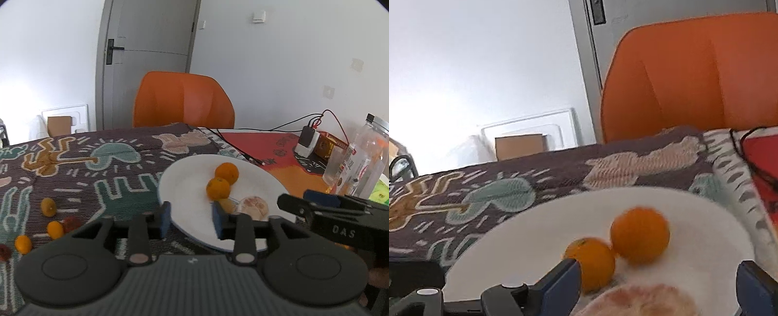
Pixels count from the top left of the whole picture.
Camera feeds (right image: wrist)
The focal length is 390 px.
[request] From the camera's point of view, is the white plate seen at (697, 225) or point (587, 99) farther away?
[reply] point (587, 99)
[request] what is distance of point (576, 190) to the camera
[inches] Number only.
[reply] 16.7
[request] Point (684, 271) or point (480, 25): which one is nearer the camera?
[reply] point (684, 271)
